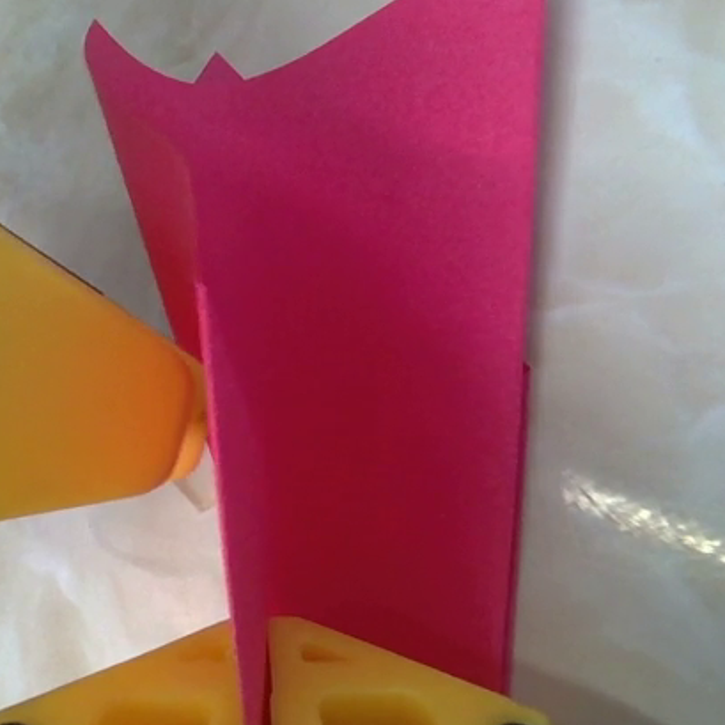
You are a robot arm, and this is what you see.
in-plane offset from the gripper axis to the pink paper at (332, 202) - 0.010 meters to the right, 0.051 meters up
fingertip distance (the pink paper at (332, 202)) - 0.067 meters
